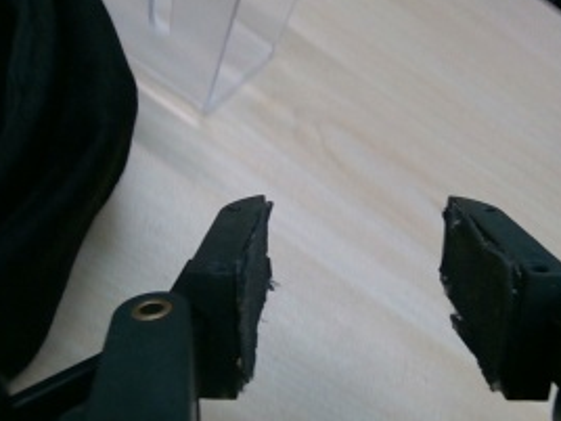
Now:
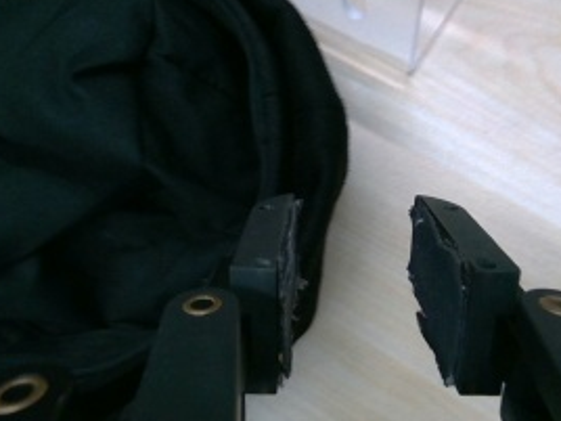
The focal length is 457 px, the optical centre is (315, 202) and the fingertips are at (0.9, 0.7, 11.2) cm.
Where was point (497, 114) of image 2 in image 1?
[285, 167]
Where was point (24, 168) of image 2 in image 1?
out of view
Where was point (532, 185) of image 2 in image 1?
[315, 233]
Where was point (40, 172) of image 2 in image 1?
out of view
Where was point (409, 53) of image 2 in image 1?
[206, 94]
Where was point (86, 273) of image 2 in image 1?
out of view
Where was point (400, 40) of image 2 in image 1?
[199, 81]
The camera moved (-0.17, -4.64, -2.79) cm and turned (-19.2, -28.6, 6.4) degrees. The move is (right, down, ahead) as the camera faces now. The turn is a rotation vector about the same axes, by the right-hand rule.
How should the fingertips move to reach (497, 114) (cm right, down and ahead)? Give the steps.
In image 1: (285, 167)
Lens distortion: small
Without the rotation = (285, 167) rotated by (19.2, 28.6, -6.4) degrees = (522, -24)
Parallax in y = -24 - 114 = -138 px
Pixels from centre = -24 - 202 = -226 px
Depth = (focal length * move down - pixels from centre * move ahead) / parallax = (457 * (-4.64) - (-226) * (-2.79)) / (-138) = (-2120.48 - 630.54) / (-138) = -2751.02 / (-138) = 19.9 cm
Right of the camera = (x - centre x) * depth / focal length = (497 - 315) * 19.9 / 457 = 7.9 cm
Down from the camera = (y - centre y) * depth / focal length = (114 - 202) * 19.9 / 457 = -3.8 cm
Offset = (right, down, depth) - fingertips = (7.9, -3.8, 19.9) - (0.9, 0.7, 11.2) = (7.0, -4.5, 8.7) cm
Between the fingers? no
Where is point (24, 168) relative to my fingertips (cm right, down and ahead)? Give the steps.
In image 1: out of view, so can't triangulate
Estimated depth: about 15.8 cm
Right of the camera = (x - centre x) * depth / focal length = (24 - 315) * 15.8 / 457 = -10.1 cm
Down from the camera = (y - centre y) * depth / focal length = (168 - 202) * 15.8 / 457 = -1.2 cm
Offset = (right, down, depth) - fingertips = (-10.1, -1.2, 15.8) - (0.9, 0.7, 11.2) = (-11.0, -1.9, 4.6) cm
Between the fingers? no
